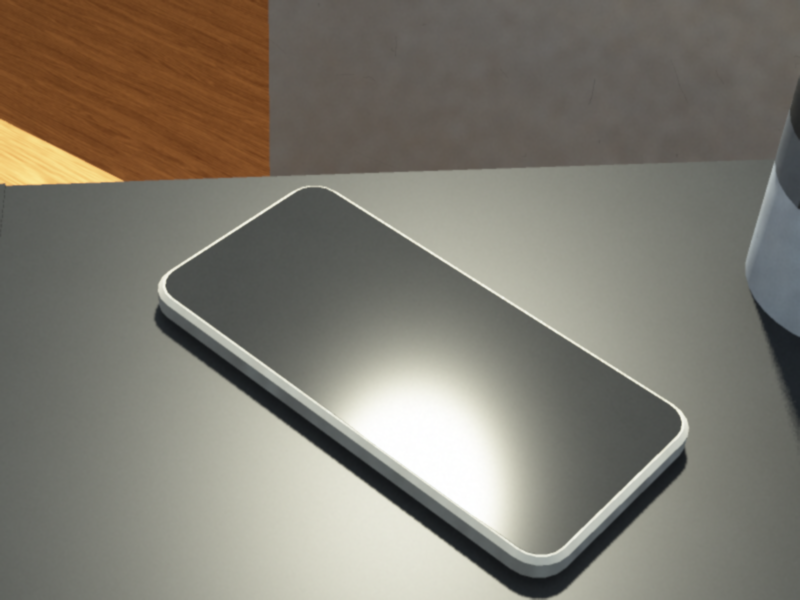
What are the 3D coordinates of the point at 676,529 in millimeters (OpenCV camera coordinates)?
(70, 58, 381)

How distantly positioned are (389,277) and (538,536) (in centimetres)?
9.7

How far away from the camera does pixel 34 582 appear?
359 mm

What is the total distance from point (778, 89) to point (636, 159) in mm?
144

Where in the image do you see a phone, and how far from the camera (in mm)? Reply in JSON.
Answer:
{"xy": [428, 376], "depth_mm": 404}

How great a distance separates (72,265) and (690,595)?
0.653ft

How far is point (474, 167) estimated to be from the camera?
1.286 meters

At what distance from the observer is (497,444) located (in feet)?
1.272

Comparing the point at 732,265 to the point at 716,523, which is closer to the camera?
the point at 716,523

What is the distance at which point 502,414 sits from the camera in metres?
0.395

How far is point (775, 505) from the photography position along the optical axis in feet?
1.276

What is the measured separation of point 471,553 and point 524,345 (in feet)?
0.220

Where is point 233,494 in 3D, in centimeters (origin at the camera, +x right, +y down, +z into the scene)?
(-4.2, 4.9, 38.2)

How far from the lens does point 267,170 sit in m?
2.171

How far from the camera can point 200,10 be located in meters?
2.455

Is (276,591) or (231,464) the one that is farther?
(231,464)

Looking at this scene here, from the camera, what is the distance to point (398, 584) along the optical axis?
0.365m

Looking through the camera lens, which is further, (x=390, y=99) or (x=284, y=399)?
(x=390, y=99)
